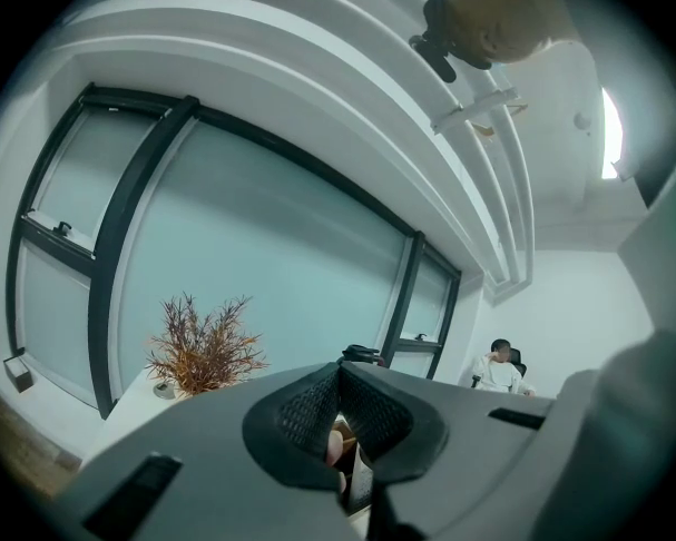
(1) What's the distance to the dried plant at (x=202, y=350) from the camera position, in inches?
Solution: It's about 9.2 inches away.
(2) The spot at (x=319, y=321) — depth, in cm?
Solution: About 93.2 centimetres from the camera.
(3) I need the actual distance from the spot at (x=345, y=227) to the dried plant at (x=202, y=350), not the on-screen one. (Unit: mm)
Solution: The distance is about 922 millimetres.
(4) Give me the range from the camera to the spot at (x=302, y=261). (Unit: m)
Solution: The depth is 0.878 metres.
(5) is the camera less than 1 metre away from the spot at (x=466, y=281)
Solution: nope
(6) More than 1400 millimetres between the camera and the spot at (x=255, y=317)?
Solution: nope
